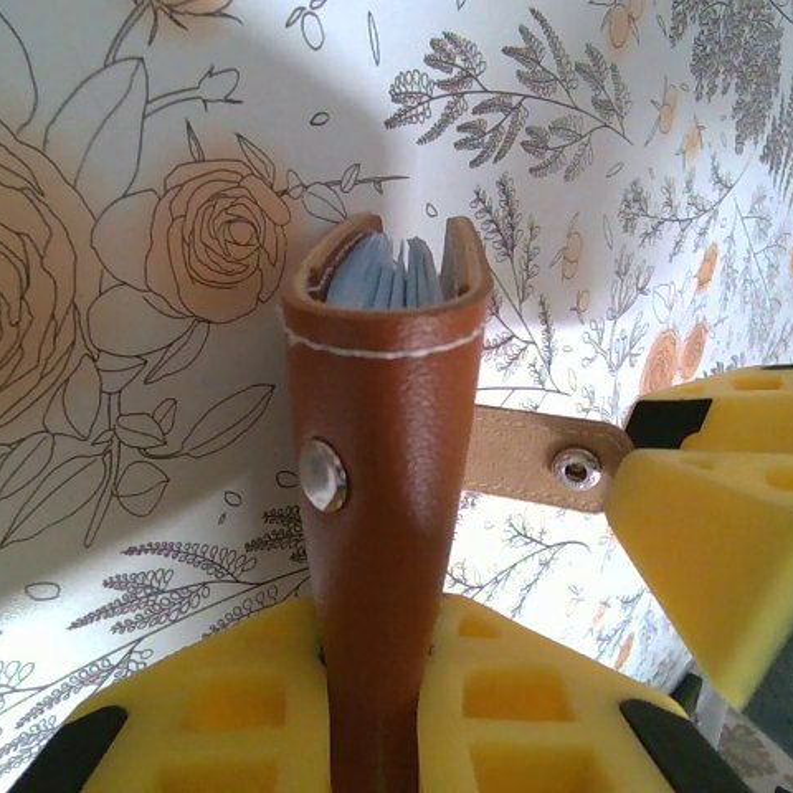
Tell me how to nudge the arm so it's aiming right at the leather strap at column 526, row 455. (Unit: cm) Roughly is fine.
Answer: right by 3 centimetres / up by 1 centimetre
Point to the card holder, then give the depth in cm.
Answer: column 382, row 413, 5 centimetres
